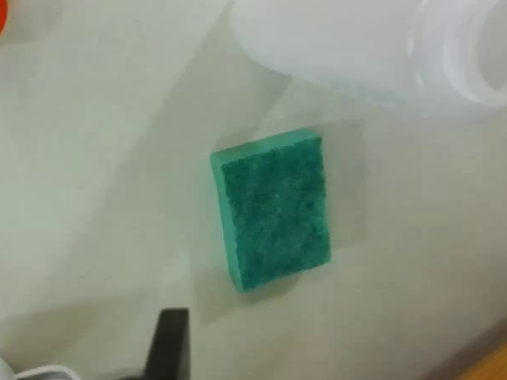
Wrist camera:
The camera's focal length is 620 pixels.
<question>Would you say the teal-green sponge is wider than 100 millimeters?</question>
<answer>No</answer>
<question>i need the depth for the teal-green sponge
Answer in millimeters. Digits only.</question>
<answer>334</answer>
